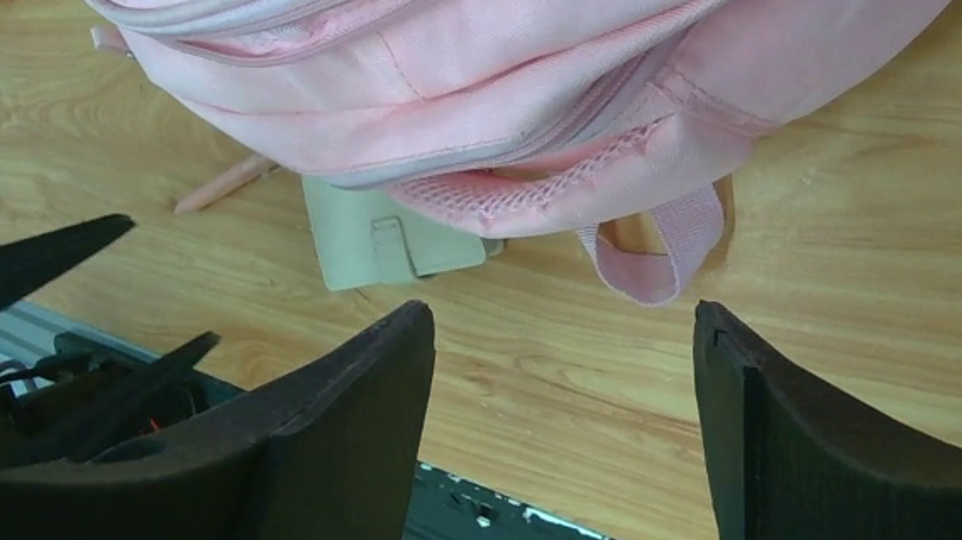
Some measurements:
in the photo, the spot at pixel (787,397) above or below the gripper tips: Below
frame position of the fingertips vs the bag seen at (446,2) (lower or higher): Lower
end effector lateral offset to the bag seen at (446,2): Left: 1.2 in
